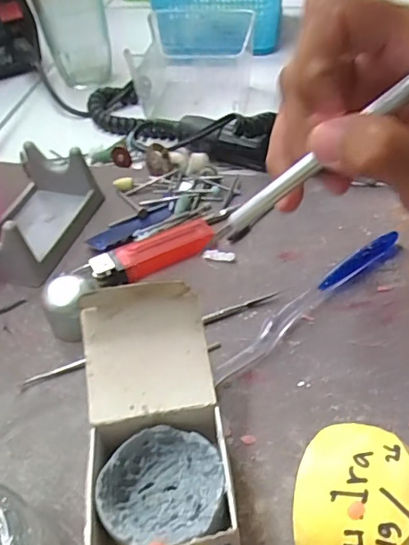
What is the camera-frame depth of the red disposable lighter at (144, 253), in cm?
32.1
